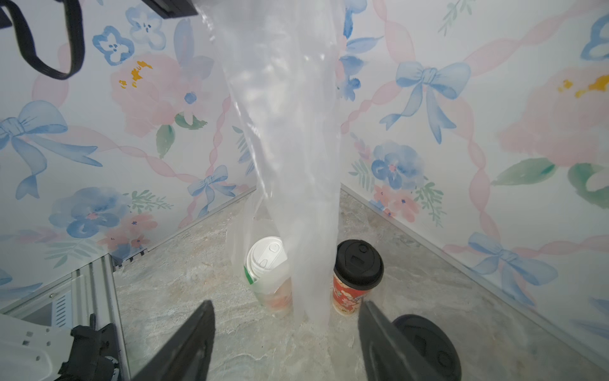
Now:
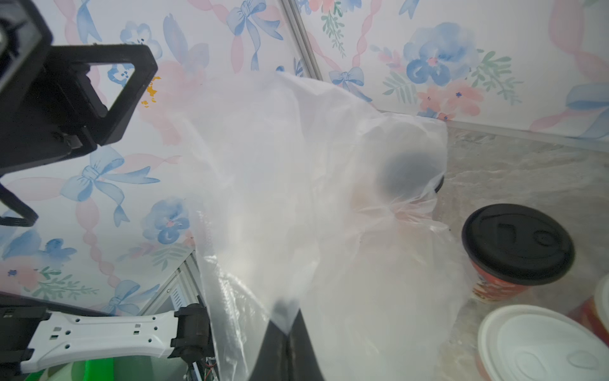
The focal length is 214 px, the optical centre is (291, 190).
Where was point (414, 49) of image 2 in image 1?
[382, 152]
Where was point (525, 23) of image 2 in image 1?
[456, 176]
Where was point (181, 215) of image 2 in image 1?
[111, 211]
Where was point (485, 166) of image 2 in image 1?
[409, 267]
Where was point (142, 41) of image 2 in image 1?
[148, 27]
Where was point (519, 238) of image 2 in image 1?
[426, 352]
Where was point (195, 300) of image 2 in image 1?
[86, 319]
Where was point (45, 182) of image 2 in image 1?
out of view
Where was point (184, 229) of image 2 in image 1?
[107, 227]
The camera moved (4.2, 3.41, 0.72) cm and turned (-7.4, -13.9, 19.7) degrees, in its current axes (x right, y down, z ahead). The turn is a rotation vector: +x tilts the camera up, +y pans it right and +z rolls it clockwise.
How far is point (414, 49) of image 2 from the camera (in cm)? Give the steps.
Same point in image 1: (382, 152)
Lens distortion: small, but non-square pixels can throw off triangulation
Depth by eye ≈ 51.6 cm
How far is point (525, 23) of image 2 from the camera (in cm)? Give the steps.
Same point in image 1: (456, 176)
Lens distortion: small, but non-square pixels can throw off triangulation
Depth by eye ≈ 36.8 cm
